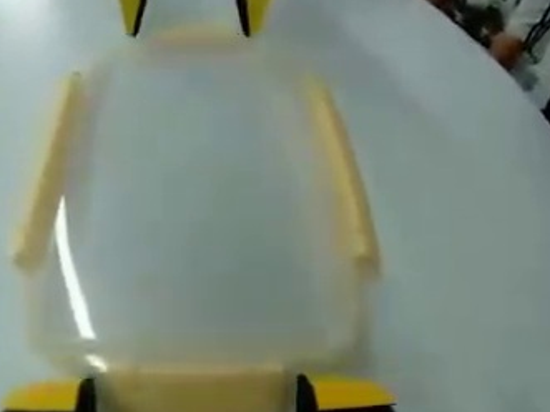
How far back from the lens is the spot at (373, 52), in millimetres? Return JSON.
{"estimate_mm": 265}

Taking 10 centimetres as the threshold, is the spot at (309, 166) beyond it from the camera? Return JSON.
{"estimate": true}

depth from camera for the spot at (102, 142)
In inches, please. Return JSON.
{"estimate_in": 6.6}

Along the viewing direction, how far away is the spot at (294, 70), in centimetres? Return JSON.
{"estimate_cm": 22.8}

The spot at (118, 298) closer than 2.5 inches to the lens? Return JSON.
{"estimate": false}

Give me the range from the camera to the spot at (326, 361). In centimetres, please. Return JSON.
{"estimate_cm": 13.5}

